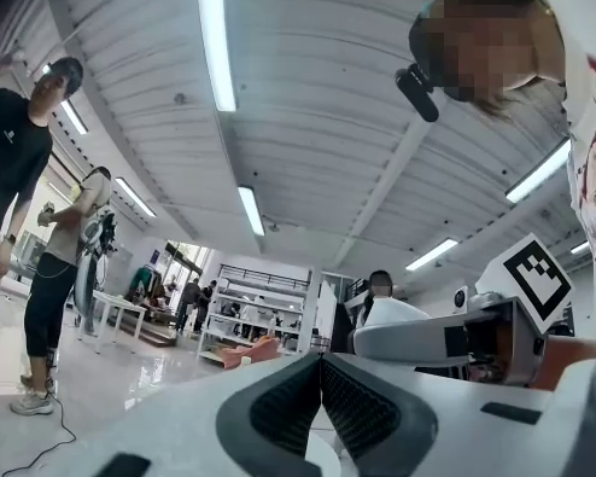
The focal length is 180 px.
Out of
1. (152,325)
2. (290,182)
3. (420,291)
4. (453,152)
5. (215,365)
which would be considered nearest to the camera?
(453,152)

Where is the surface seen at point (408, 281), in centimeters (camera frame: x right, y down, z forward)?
(296.1, 111.7, 425.5)

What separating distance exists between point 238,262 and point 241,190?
3535 millimetres

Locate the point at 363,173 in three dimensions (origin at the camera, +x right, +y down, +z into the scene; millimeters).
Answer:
(803, -836, 2162)

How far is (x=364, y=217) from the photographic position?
8.646 ft

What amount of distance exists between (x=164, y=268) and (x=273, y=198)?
4.680 meters

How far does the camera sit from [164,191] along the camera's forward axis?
10.765 feet

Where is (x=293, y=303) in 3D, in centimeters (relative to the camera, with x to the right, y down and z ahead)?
(-11.3, 146.3, 392.8)

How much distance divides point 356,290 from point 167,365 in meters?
5.316

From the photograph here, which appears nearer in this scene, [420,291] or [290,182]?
[290,182]

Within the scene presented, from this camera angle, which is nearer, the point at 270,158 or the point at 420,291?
the point at 270,158

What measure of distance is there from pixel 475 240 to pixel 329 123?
311.7 cm

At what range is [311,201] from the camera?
2.843m

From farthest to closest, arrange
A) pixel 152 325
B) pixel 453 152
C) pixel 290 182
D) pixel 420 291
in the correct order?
pixel 420 291 → pixel 152 325 → pixel 290 182 → pixel 453 152

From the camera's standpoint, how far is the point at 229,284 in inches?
159.63

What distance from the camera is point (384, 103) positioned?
1.404 metres

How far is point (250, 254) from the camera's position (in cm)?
484.0

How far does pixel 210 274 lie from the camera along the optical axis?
535.8cm

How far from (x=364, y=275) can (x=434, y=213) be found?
2.506 metres

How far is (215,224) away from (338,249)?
2855 millimetres

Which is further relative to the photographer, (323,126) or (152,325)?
(152,325)

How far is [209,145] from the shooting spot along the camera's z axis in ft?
7.350

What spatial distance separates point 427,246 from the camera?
10.051 ft
